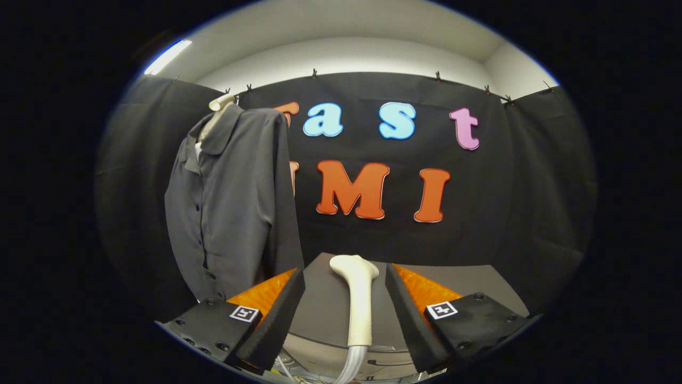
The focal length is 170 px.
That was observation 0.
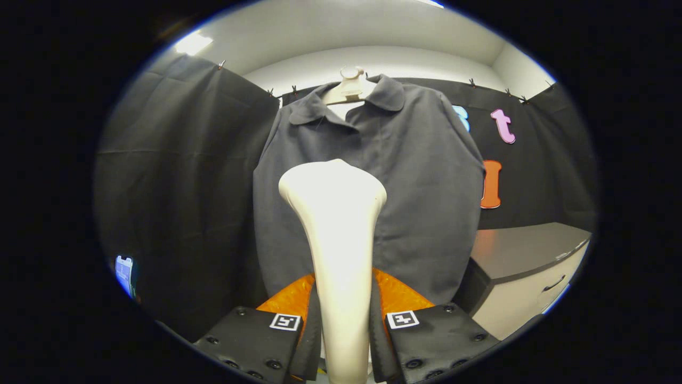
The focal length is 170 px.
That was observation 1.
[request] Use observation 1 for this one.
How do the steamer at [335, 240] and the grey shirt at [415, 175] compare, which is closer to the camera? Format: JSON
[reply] {"answer": "steamer"}
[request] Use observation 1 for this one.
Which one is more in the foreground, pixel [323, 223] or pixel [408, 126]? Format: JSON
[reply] {"answer": "pixel [323, 223]"}
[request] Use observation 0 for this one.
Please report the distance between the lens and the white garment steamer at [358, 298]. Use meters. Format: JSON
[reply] {"answer_m": 0.250}
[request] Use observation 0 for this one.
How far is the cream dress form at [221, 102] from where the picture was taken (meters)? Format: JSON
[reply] {"answer_m": 0.289}
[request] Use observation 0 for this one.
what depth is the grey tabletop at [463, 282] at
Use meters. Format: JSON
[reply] {"answer_m": 0.312}
